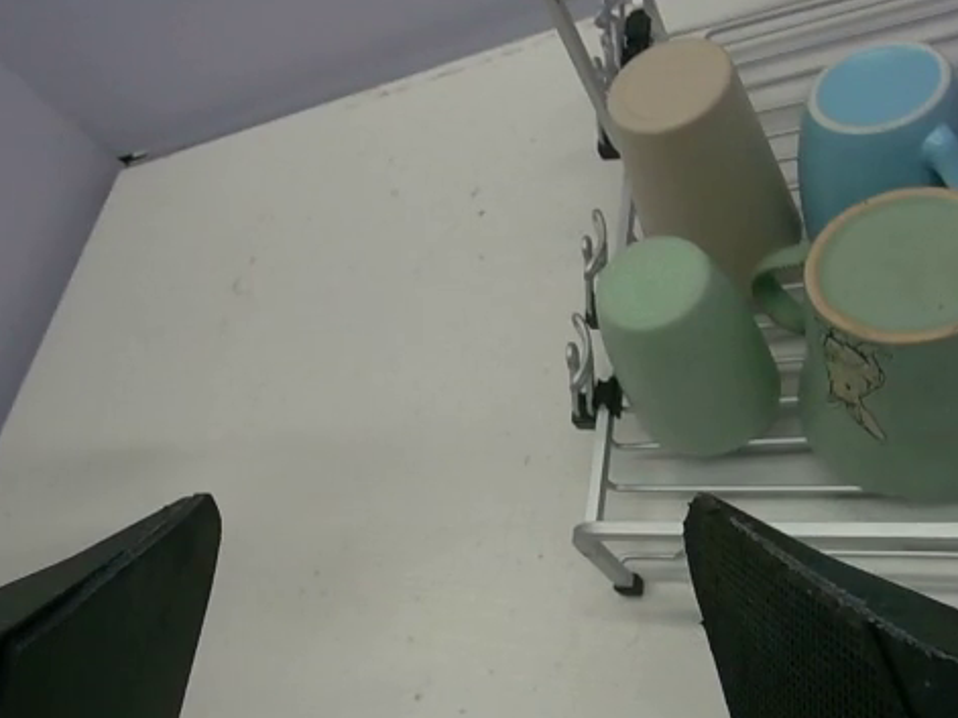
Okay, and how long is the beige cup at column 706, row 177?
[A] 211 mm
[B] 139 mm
[B] 139 mm
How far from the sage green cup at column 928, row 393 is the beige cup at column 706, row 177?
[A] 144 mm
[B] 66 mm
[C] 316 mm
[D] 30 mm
[A] 144 mm
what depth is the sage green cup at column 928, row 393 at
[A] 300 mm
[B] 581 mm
[A] 300 mm
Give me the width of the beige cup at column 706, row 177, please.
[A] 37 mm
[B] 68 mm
[B] 68 mm
